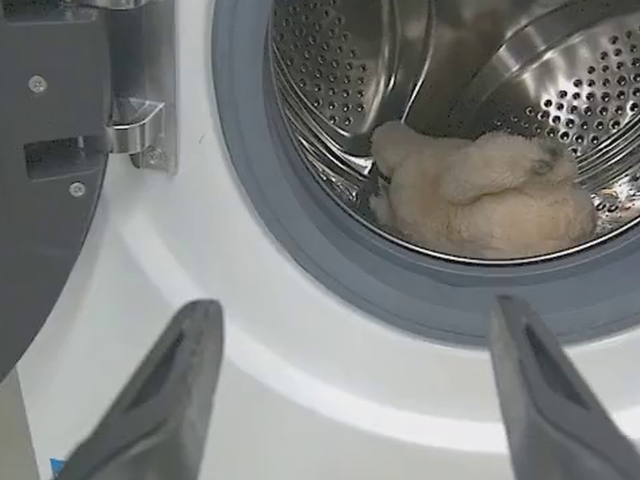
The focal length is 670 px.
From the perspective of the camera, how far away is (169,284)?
0.437 metres

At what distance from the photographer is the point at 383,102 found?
0.760m

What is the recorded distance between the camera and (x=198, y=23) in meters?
0.366

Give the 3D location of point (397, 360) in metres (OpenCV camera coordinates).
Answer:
(0.051, 0.085, 0.456)

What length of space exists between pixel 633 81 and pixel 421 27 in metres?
0.245

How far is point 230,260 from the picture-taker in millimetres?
437

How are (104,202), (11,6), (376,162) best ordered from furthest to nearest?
(376,162) → (104,202) → (11,6)

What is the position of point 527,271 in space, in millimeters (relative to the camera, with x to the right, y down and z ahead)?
(151, 24, 481)

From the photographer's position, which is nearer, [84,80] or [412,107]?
[84,80]

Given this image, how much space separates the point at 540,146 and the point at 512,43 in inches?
9.27

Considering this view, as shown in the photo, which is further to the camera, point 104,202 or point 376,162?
point 376,162

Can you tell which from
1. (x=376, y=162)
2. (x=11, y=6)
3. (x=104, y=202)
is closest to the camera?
(x=11, y=6)

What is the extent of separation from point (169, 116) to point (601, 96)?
532 millimetres

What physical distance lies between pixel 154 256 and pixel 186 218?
3.2cm

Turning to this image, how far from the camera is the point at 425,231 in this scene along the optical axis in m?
0.634

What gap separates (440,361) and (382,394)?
0.167ft

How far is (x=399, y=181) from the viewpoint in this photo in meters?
0.667

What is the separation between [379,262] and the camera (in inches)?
18.35

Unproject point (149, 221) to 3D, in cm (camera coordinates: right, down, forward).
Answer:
(-10.9, -1.1, 42.8)

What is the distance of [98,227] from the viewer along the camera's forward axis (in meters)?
0.413

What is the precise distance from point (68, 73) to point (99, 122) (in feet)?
0.094

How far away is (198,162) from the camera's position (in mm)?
407

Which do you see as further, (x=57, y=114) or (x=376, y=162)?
(x=376, y=162)
